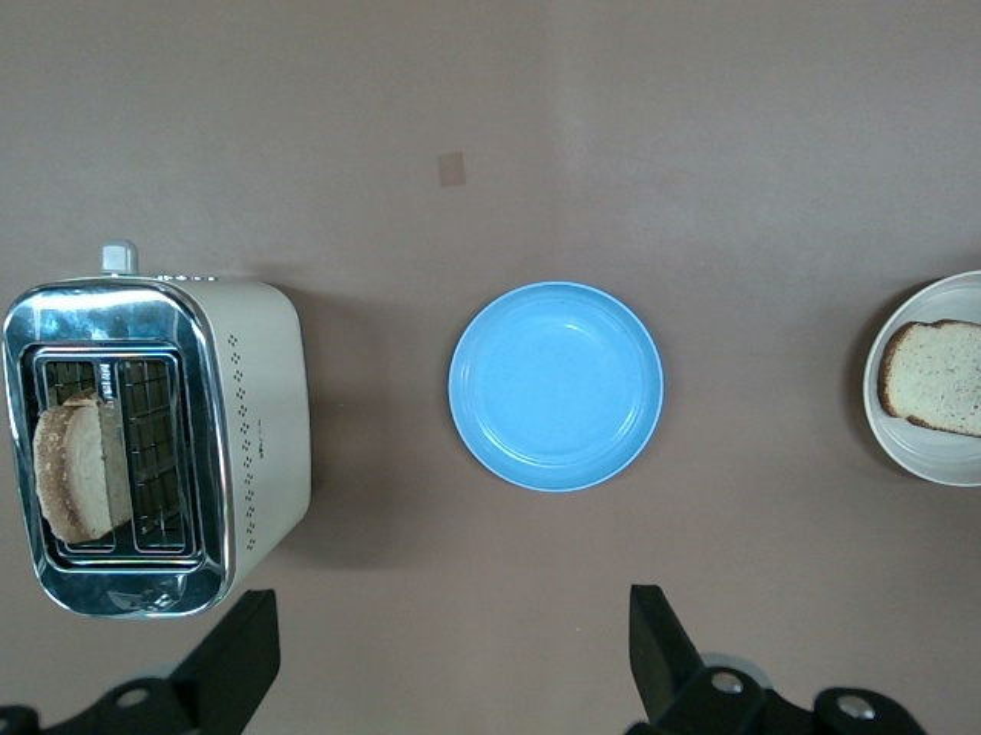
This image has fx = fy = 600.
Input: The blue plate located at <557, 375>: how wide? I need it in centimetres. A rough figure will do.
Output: 20
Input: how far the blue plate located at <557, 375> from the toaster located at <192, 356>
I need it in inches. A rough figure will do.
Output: 12
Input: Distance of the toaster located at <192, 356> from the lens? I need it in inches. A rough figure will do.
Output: 16
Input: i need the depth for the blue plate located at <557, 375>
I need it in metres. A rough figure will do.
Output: 0.57
